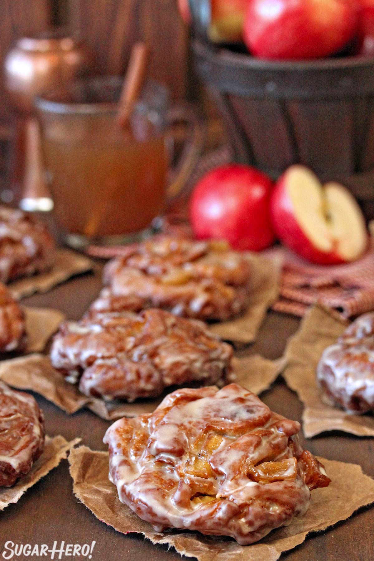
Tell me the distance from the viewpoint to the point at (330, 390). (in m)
0.569 meters
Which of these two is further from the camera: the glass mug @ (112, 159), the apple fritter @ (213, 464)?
The glass mug
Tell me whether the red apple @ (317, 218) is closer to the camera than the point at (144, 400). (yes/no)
No
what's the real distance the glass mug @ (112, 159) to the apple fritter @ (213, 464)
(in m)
0.274 meters
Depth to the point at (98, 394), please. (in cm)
57.0 centimeters
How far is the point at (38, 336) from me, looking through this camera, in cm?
63.6 centimeters
